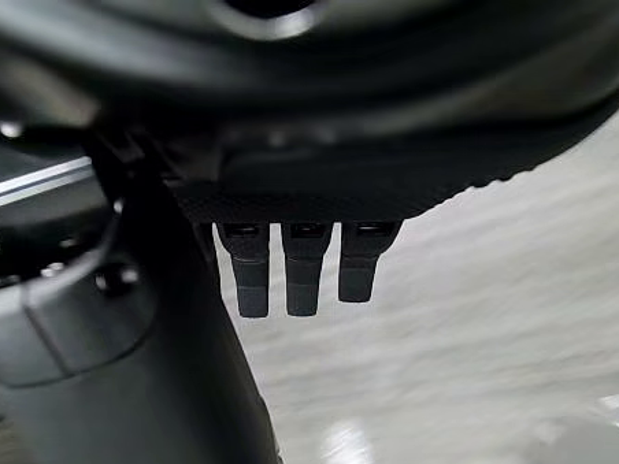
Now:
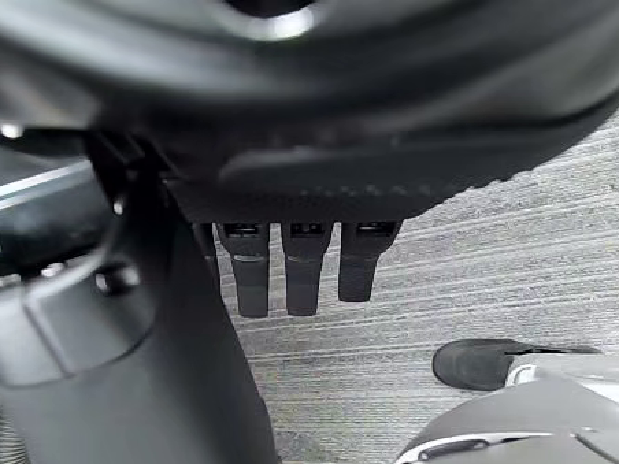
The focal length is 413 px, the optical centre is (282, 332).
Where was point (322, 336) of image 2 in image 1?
hidden
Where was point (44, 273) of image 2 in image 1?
on the gripper
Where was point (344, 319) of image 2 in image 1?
hidden
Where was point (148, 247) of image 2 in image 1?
on the gripper
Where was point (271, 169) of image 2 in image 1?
on the gripper
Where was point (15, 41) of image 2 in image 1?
on the gripper
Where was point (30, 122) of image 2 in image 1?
on the gripper
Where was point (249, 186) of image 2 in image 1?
on the gripper
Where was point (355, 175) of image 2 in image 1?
on the gripper
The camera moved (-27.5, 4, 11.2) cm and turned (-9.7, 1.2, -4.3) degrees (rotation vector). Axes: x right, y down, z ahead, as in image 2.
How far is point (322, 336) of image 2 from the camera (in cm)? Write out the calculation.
In image 1: hidden, so can't triangulate
Estimated depth ≈ 66.2 cm
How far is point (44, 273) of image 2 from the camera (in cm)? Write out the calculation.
In image 1: it moves with the camera, so can't triangulate
Estimated depth ≈ 4.6 cm
